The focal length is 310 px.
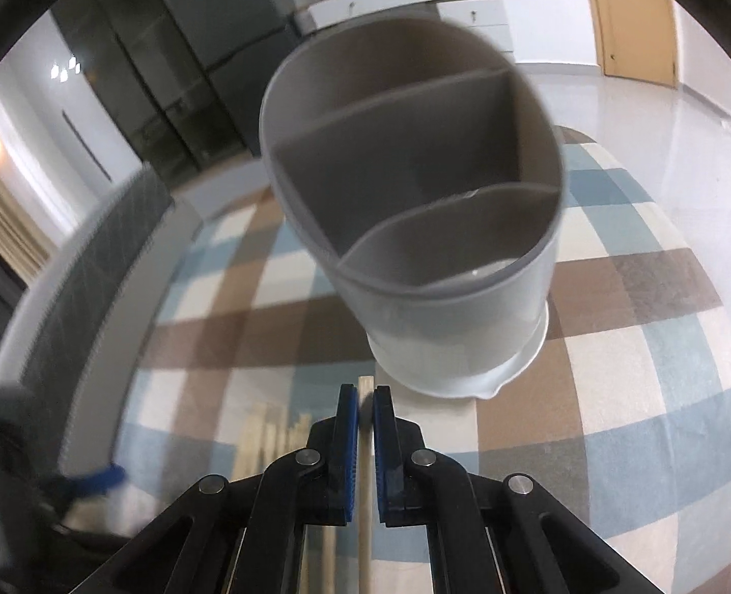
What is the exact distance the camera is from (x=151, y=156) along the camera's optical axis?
160.9 cm

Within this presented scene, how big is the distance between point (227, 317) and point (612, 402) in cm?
33.5

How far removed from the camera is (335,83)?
0.135m

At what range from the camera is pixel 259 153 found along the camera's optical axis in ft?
5.242

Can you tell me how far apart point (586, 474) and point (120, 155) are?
2594 millimetres

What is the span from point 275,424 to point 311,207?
0.153m

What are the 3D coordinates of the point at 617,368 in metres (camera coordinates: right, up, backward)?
(0.163, -0.043, -0.150)

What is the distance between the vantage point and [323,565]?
13.5 cm

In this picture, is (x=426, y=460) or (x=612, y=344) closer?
(x=426, y=460)

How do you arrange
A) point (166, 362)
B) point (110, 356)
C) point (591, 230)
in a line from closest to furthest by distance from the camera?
point (591, 230) → point (166, 362) → point (110, 356)

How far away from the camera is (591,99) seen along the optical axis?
1.106 meters

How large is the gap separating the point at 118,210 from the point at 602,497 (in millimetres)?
1114

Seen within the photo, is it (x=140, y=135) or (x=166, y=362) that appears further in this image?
(x=140, y=135)

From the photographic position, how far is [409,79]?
0.134 m

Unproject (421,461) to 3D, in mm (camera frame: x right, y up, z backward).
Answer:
(14, -41, -70)

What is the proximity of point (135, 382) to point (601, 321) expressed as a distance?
463mm

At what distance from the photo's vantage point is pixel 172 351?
0.298m

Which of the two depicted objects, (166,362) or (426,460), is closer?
(426,460)

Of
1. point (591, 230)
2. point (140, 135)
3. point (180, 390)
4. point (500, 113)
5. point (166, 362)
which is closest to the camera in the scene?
point (500, 113)

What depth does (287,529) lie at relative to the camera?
0.153 ft

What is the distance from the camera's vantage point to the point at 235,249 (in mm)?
373

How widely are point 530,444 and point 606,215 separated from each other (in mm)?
222

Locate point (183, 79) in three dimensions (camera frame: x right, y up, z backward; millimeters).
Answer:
(-1022, 1250, -1235)
